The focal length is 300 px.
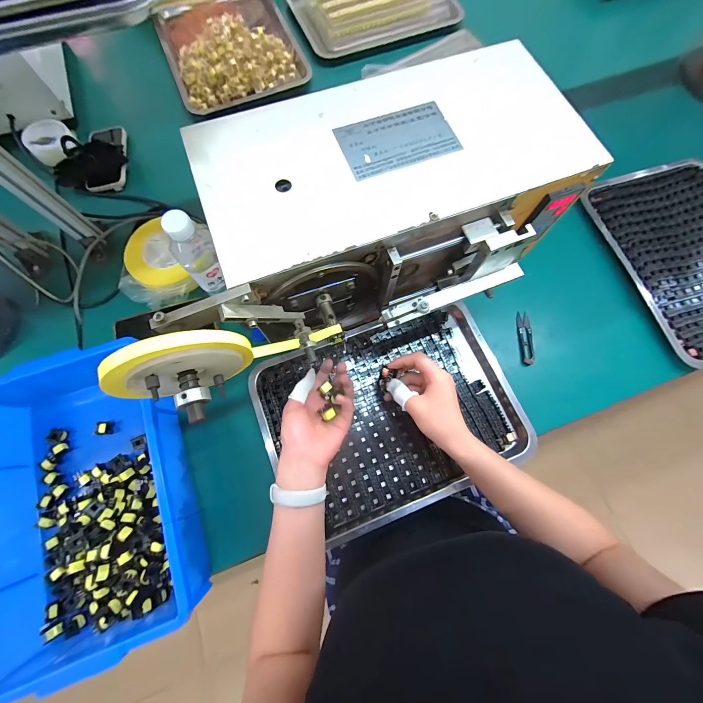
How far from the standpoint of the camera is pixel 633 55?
0.824 meters

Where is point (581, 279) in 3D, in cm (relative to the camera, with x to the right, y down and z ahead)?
(46.2, -14.5, 61.0)

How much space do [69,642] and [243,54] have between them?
103.8 cm

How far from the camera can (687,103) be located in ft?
2.409

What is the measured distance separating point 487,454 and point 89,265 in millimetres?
723

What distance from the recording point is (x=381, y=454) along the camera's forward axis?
0.470 m

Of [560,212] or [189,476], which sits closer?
[560,212]

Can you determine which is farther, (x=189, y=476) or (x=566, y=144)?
(x=189, y=476)

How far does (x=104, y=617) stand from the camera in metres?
0.374

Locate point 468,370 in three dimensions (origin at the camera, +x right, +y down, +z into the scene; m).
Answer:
(0.198, 0.033, 0.512)

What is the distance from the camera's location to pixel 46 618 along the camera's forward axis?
403 mm

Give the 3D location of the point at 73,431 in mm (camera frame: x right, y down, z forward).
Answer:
(-436, 125, 477)

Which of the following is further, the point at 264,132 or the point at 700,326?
the point at 700,326

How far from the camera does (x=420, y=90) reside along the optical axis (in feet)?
1.202

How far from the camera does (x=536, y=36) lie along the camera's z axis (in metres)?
0.924

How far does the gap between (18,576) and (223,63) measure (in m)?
0.934

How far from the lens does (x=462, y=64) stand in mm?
374

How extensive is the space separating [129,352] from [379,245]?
0.248m

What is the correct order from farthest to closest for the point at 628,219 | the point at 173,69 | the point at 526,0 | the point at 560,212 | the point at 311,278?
the point at 526,0
the point at 173,69
the point at 628,219
the point at 560,212
the point at 311,278

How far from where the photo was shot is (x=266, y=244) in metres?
0.306

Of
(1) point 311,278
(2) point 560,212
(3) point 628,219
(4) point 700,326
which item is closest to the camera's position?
(1) point 311,278

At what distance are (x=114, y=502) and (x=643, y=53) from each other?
1.529 meters

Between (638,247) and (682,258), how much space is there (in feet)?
0.263
